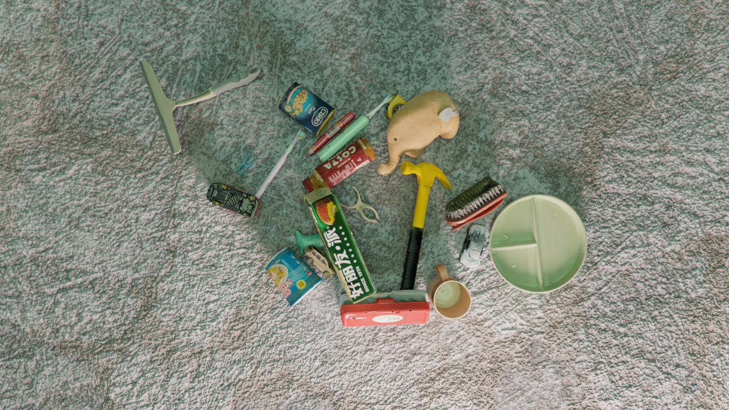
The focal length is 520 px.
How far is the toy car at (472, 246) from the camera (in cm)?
120.6
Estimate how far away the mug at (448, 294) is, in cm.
116.8
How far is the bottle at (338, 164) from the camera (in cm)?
117.7
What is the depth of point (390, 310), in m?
1.152
